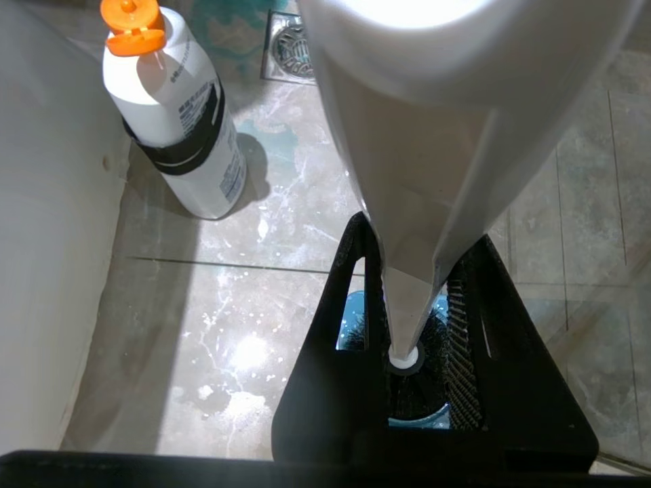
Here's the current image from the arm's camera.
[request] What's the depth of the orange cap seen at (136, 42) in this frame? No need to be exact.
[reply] 24 centimeters
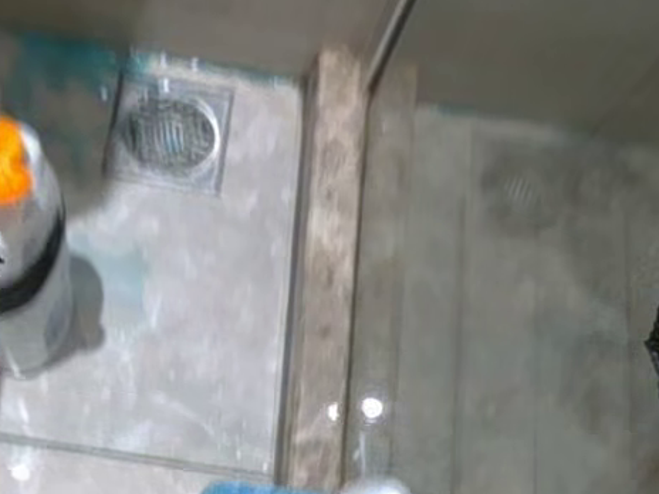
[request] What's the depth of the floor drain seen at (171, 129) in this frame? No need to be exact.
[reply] 80 centimeters
